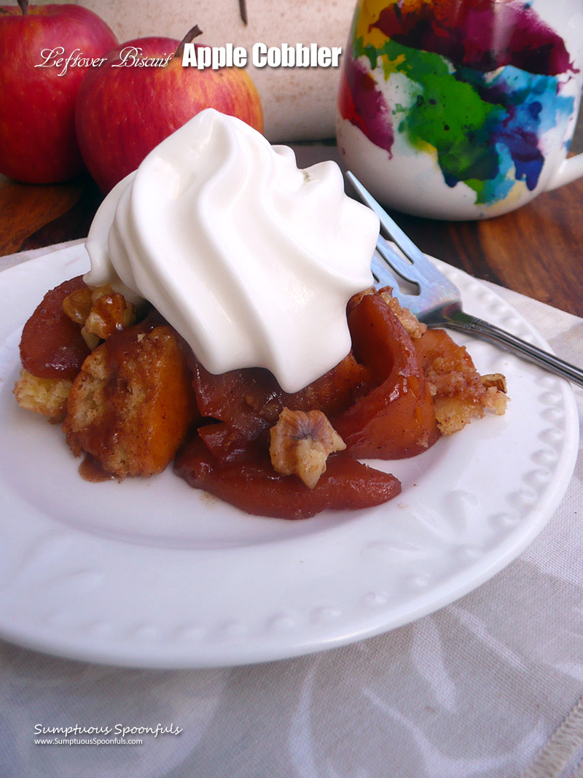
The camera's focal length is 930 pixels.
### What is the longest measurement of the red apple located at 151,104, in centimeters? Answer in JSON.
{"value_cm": 7.3}

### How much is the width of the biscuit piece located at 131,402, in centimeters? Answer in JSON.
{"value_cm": 3.1}

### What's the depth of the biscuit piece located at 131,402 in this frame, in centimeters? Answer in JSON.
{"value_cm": 23.6}

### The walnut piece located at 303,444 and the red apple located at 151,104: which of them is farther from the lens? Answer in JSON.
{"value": "red apple"}

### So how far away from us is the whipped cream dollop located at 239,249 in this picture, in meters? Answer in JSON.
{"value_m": 0.230}

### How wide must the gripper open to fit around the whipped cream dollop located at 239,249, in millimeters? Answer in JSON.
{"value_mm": 66}

